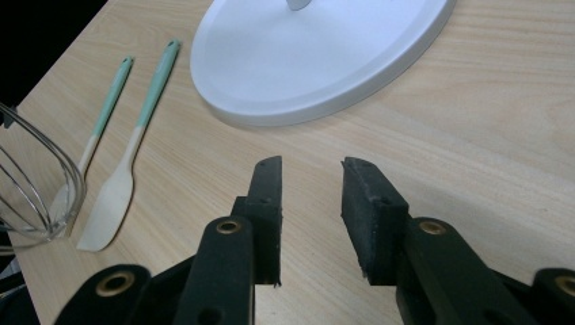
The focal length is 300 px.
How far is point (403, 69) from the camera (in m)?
0.166
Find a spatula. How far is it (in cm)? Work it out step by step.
Location: (128, 163)
Edge pixels: (91, 251), (174, 64)
Apparent size = sqrt((174 - 91)**2 + (251 - 64)**2) = 205 px
Physical size ~ 17.7 cm
Depth = focal length * physical size / apparent size = 300 * 17.7 / 205 = 25.9 cm
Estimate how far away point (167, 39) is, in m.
0.313
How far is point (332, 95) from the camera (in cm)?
16.7
